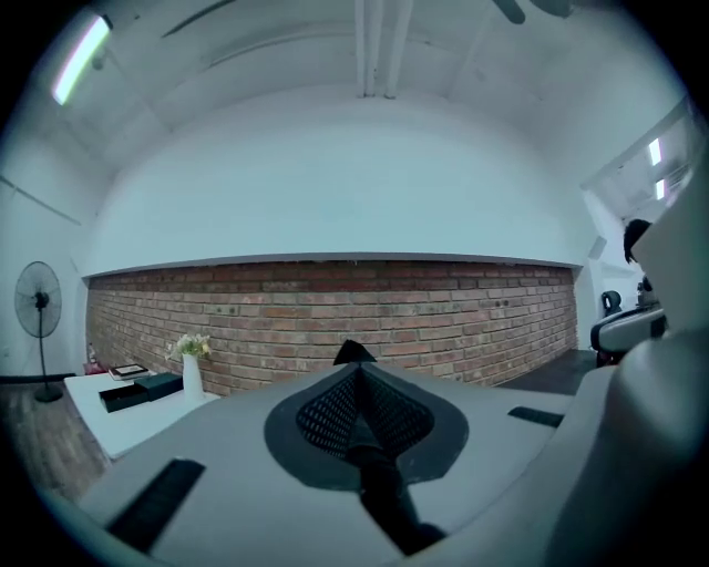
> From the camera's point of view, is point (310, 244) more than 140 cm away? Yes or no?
no
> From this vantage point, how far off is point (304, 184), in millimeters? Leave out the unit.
679
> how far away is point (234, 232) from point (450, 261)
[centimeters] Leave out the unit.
103.0
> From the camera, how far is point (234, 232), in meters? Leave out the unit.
0.620
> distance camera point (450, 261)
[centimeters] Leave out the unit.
78.1
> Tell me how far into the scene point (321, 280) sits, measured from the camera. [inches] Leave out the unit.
28.8
